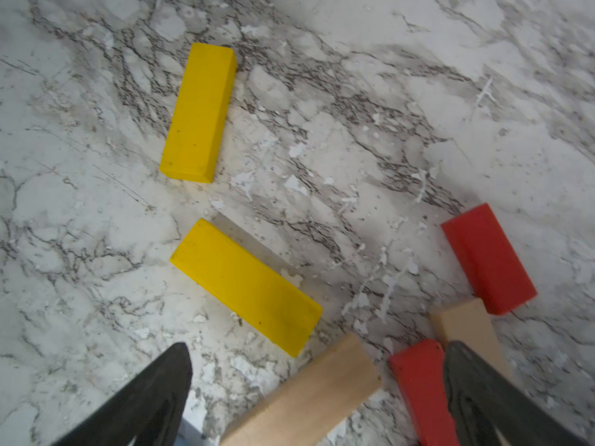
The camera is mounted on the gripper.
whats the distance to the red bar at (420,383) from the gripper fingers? 9.0 centimetres.
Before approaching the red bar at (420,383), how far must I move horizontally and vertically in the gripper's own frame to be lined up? 6.1 centimetres to the right; 5.9 centimetres down.
